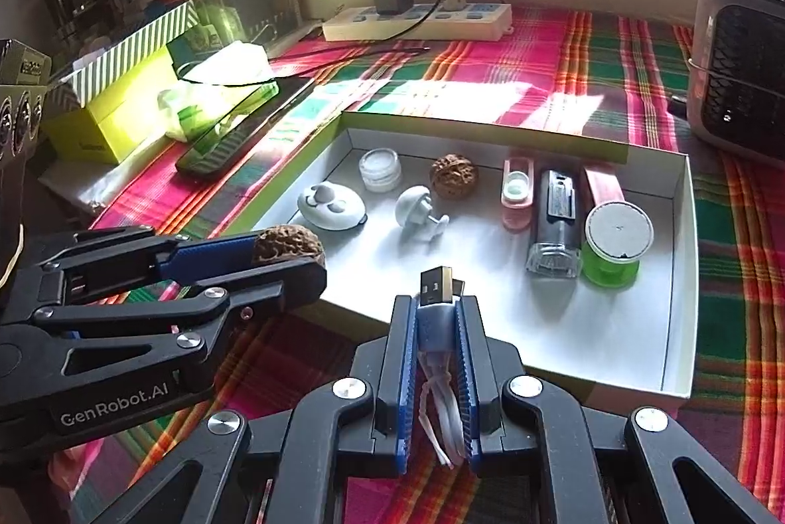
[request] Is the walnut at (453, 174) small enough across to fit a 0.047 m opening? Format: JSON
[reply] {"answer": true}
